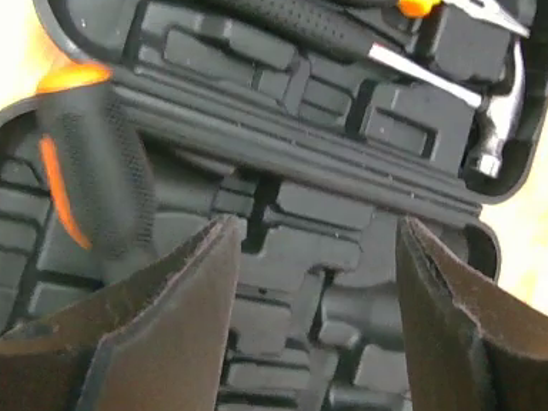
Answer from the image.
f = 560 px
Q: Give me the range from the camera to the orange-and-black screwdriver at (97, 169). (in cm)
A: 18.8 centimeters
Q: Does the ray from the fingers go within 4 centimeters of the orange-and-black screwdriver at (97, 169)? Return a boolean.
A: false
